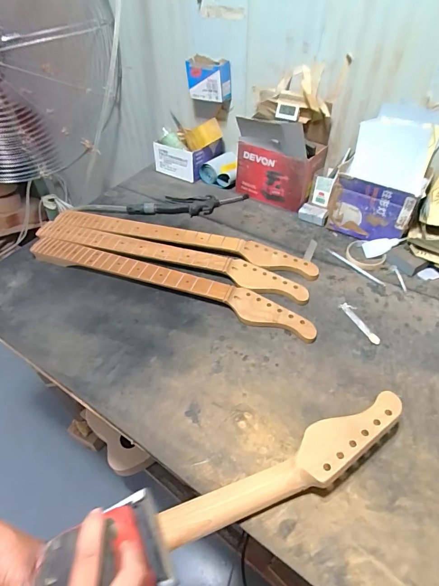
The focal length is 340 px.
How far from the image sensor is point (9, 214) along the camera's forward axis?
167.5 cm

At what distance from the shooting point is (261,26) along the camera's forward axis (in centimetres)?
79.0

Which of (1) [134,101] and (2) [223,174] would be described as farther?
(1) [134,101]

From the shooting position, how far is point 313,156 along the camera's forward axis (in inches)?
31.81

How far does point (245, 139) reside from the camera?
33.25 inches

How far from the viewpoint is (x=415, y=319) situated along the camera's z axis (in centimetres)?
64.9

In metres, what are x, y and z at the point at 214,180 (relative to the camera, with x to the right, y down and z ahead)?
(-0.014, -0.325, 0.982)

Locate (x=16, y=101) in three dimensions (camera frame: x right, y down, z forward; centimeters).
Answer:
(-59.3, -55.6, 99.3)

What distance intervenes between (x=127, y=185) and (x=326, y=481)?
88.7 centimetres

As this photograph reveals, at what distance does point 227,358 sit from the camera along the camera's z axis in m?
0.609

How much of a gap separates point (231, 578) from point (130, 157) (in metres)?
1.511

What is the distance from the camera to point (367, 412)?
1.587ft

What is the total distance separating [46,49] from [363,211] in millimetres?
924

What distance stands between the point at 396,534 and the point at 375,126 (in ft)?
2.562

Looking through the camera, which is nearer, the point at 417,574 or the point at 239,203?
the point at 417,574

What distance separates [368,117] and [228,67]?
0.364 meters

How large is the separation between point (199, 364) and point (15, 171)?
0.974 meters

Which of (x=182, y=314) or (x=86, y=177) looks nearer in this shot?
(x=182, y=314)

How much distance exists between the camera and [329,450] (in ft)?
1.485

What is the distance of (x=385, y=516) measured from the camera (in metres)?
0.442

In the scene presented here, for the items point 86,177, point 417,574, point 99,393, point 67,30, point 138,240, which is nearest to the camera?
point 417,574

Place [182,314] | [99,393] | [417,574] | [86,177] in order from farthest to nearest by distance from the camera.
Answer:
1. [86,177]
2. [182,314]
3. [99,393]
4. [417,574]

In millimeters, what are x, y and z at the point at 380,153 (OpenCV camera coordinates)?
(380, -329, 804)
